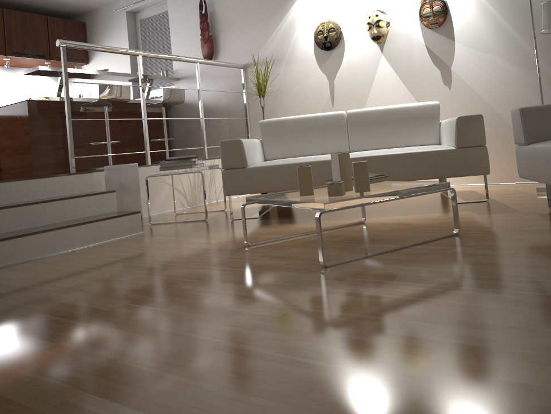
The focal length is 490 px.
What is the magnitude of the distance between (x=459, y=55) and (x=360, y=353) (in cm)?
372

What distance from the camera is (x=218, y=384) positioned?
3.63 feet

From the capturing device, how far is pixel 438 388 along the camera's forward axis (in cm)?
100

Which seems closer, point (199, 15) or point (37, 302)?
point (37, 302)

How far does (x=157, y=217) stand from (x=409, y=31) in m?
2.83

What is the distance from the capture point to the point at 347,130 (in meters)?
3.89

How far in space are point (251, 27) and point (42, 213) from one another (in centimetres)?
332

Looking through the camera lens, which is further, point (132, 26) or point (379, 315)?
point (132, 26)

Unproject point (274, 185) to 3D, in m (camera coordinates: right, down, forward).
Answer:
(-0.01, -0.15, 3.40)

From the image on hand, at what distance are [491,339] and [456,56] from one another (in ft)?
11.8

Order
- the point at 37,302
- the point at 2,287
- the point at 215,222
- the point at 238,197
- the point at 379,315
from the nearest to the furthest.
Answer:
1. the point at 379,315
2. the point at 37,302
3. the point at 2,287
4. the point at 215,222
5. the point at 238,197

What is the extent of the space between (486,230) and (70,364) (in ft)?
6.19

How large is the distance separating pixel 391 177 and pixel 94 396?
8.21 ft

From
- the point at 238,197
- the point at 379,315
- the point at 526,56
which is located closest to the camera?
the point at 379,315

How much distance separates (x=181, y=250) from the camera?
105 inches

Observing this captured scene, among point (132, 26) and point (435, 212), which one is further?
point (132, 26)

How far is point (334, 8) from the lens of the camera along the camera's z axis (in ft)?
15.7

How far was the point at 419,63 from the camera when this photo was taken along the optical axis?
4.41 metres

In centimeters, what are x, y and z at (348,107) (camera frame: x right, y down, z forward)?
(74, -100, 489)

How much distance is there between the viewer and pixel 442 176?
321 cm

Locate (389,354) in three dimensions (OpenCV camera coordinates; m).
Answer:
(0.26, 0.32, 1.17)

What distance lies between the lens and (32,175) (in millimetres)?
4854

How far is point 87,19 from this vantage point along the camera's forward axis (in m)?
7.10
